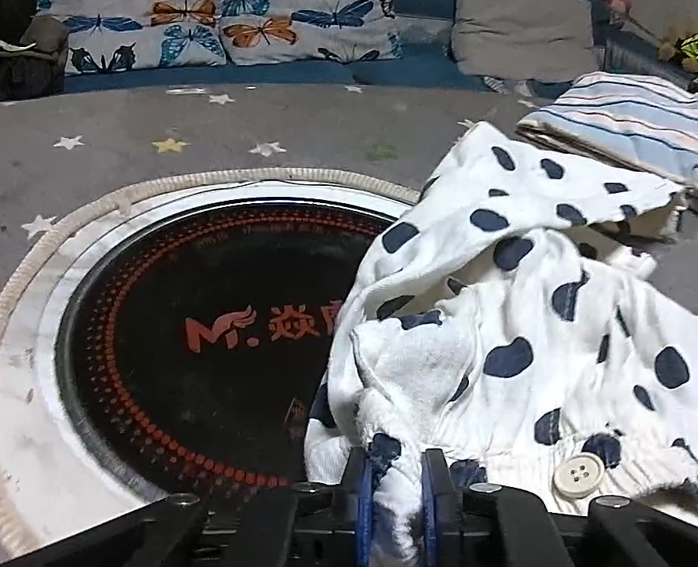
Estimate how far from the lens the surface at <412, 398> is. It's 0.181 m away.
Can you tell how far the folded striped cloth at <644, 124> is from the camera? 0.521 m.
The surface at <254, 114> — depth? About 0.494 m from the camera.
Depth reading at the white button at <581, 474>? Roughly 0.165 m.
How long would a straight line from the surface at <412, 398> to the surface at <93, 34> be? About 1.742 m, straight-line.
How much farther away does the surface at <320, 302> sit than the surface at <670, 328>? by 0.106 m
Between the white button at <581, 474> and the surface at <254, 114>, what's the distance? Somewhere around 0.419 m.
